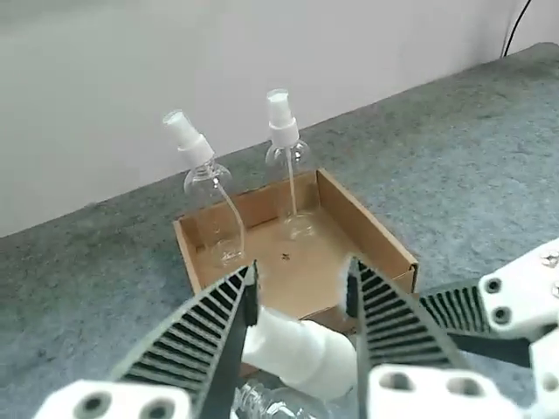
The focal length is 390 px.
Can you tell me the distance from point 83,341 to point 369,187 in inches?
11.16

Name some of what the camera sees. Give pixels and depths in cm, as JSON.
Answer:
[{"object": "box floor", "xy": [297, 262], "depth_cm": 33.3}]

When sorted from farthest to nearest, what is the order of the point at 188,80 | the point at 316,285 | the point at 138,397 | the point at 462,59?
the point at 462,59, the point at 188,80, the point at 316,285, the point at 138,397

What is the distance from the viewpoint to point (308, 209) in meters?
0.381

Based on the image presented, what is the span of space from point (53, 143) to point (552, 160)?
500 millimetres

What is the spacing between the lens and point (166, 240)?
0.378 m

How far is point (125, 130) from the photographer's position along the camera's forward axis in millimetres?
443

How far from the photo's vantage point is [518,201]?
1.137ft

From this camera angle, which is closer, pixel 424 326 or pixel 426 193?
pixel 424 326

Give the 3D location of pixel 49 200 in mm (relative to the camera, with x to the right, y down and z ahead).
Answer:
(-258, -10, 444)

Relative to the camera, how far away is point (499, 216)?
0.337 m

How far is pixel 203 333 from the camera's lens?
9.1cm

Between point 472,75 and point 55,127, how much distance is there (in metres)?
0.513

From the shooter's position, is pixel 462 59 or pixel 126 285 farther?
pixel 462 59

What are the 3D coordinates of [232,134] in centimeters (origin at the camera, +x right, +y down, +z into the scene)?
(-6.0, -9.6, 50.8)

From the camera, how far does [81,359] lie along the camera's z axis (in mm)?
295

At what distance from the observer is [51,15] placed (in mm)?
352

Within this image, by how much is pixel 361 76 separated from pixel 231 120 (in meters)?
0.199
